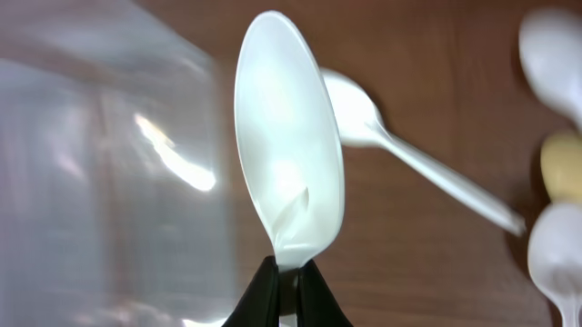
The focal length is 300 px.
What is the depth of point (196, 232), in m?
0.243
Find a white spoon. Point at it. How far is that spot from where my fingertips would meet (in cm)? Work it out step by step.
Where the fingertips would meet: pixel (287, 270), depth ≈ 9.5 cm
White spoon: pixel (555, 250), depth ≈ 17.2 cm
Forward = object depth - fingertip depth = 17.2 - 9.5 = 7.7 cm
Right of the fingertips ≈ 15.7 cm
Down from the fingertips ≈ 1.7 cm
Straight-line distance = √(forward² + right² + down²) = √(7.7² + 15.7² + 1.7²) = 17.6 cm
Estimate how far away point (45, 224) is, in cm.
28.9
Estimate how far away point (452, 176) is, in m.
0.188
